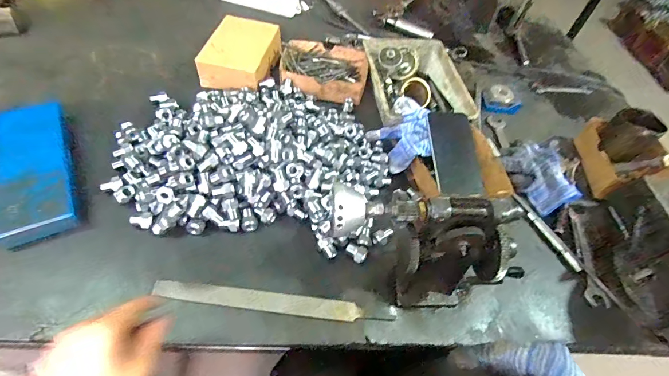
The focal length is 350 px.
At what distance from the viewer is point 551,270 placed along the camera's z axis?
0.523m

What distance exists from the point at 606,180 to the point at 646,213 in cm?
12.5

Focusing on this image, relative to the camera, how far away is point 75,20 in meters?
0.808

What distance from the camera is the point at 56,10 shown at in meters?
0.809

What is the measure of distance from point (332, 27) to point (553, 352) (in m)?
0.851

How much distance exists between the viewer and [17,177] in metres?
0.497

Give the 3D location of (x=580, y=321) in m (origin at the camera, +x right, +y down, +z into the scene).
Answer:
(0.343, 0.186, 0.485)

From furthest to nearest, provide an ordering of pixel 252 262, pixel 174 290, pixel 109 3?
pixel 109 3
pixel 252 262
pixel 174 290

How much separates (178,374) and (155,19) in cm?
87.5

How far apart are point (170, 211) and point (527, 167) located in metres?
0.574

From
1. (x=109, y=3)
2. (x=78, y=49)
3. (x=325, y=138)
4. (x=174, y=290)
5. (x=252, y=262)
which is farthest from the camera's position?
(x=109, y=3)

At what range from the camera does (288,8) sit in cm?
89.3

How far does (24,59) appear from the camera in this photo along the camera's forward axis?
2.385ft

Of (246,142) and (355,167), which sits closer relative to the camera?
(246,142)

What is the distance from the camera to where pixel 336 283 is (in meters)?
0.474

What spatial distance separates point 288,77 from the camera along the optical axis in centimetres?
66.2

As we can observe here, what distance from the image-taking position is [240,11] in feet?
2.952

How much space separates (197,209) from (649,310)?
2.106 feet

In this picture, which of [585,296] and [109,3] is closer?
[585,296]

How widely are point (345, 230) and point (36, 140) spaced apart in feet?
1.666

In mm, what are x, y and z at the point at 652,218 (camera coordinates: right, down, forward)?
(445, 42, 487)

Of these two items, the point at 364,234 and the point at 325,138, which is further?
the point at 325,138

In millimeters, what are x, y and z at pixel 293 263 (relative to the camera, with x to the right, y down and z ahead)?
(-57, 106, 488)
